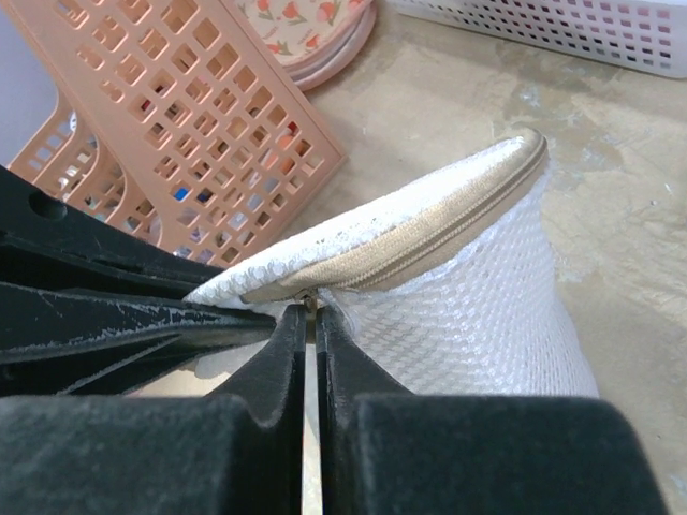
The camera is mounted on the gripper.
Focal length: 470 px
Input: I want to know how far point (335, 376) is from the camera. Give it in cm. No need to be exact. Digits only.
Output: 9
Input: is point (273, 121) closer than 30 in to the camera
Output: Yes
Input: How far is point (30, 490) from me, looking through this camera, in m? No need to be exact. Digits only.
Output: 0.03
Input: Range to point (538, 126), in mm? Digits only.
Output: 353
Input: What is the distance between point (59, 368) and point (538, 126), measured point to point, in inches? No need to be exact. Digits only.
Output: 14
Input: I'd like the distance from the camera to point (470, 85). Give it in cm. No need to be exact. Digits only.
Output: 40
